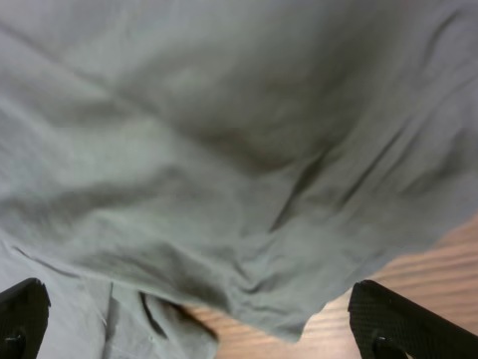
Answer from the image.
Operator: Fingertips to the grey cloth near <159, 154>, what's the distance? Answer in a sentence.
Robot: The Euclidean distance from the gripper fingertips to the grey cloth near <159, 154> is 12.5 centimeters.
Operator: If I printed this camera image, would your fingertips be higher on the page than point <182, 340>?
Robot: Yes.
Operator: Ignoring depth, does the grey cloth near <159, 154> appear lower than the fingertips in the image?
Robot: No.
